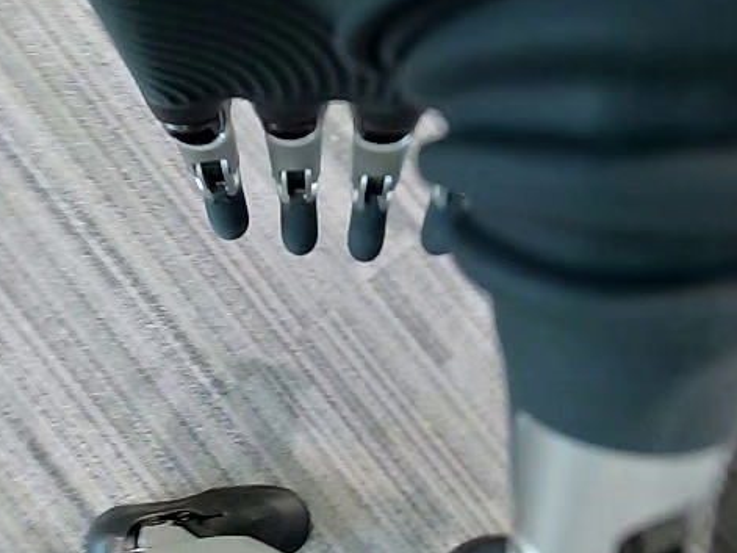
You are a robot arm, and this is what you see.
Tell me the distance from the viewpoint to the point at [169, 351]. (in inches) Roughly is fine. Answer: 16 inches
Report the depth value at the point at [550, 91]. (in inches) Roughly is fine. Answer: 2 inches
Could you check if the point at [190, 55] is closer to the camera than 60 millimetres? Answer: No
